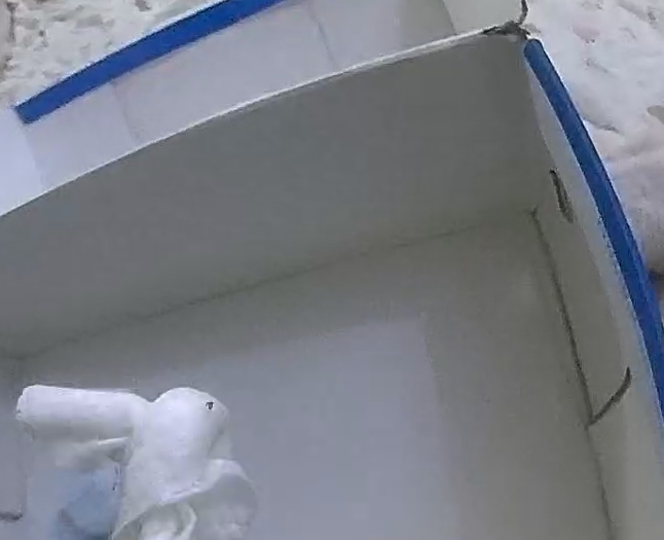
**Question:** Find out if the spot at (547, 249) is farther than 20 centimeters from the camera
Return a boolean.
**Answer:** true

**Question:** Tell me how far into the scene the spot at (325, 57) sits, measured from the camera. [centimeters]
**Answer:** 43.5 centimeters

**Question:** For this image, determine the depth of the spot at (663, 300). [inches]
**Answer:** 11.0 inches

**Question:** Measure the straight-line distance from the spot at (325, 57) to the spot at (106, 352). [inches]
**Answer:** 10.0 inches

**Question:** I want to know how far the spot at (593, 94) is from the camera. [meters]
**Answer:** 0.430 meters

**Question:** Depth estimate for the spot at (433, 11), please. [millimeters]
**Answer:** 419 millimeters

